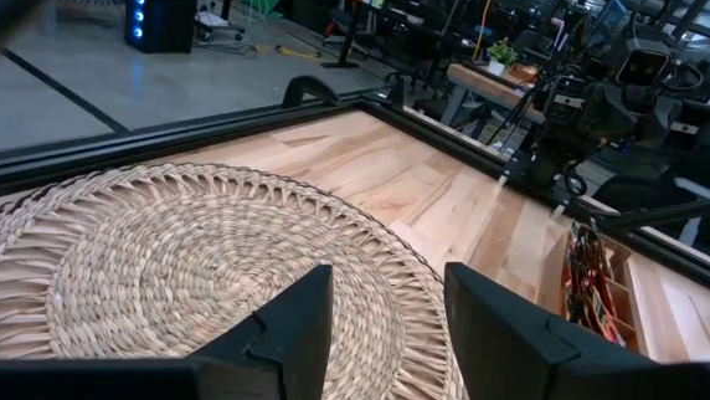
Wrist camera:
**Question:** Of pixel (426, 381) and pixel (372, 65), which lies nearer to the camera?
**Answer:** Looks like pixel (426, 381).

**Question:** How far is it from pixel (371, 70) over to pixel (51, 267) in feet? A rough figure will do.
**Answer:** Around 15 feet.

**Question:** nearer the camera? pixel (371, 70) or pixel (168, 30)
**Answer:** Pixel (168, 30) is the nearer one.

**Question:** Which of the two, pixel (51, 267) or pixel (124, 91), is further from the camera?
**Answer:** Pixel (124, 91) is deeper.

**Question:** Find the real distance, not the image one, between pixel (426, 381) and pixel (372, 65). (in feet) A rough figure will do.
**Answer:** About 15 feet, straight-line.

**Question:** I'm wondering how far pixel (124, 91) is from pixel (303, 326). (in feet) A rough figure will do.
**Answer:** Around 10 feet, point to point.

